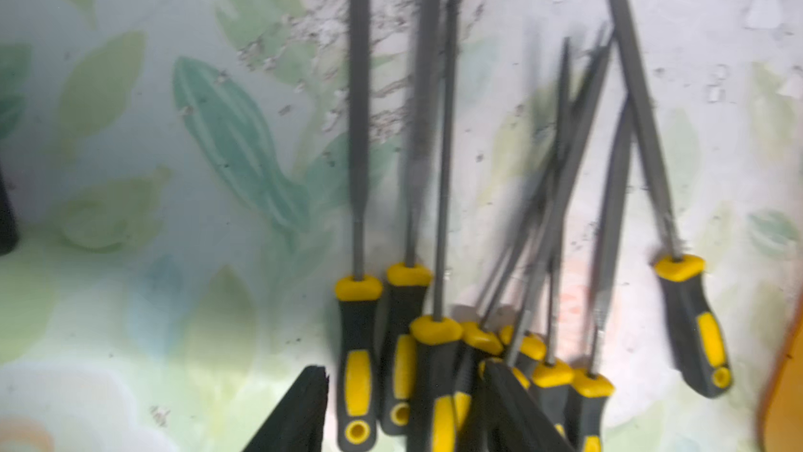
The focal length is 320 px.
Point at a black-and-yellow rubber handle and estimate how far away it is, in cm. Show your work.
Location: (698, 344)
Opposite edges: (677, 261), (711, 397)
Span in pixels = sqrt((711 - 677)**2 + (397 - 261)**2) = 140 px
True span ~ 5.7 cm
Distance from the camera = focal length * true span / span in pixels = 320 * 5.7 / 140 = 13.0 cm
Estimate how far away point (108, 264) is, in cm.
10.5
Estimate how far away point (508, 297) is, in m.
0.13
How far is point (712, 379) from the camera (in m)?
0.14
